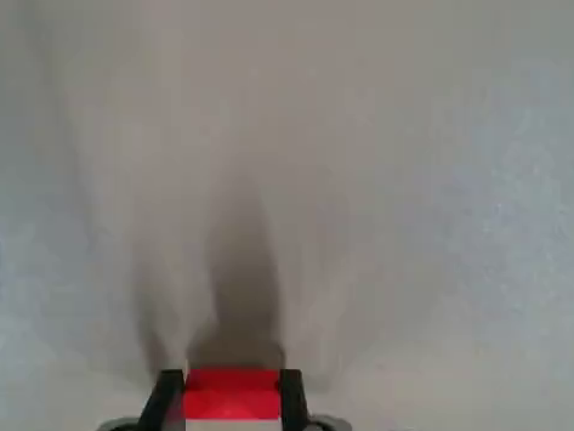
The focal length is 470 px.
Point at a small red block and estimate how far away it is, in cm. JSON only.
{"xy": [219, 392], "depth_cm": 14.9}
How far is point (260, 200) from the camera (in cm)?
14.9
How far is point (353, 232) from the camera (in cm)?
15.1
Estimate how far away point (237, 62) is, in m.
0.14
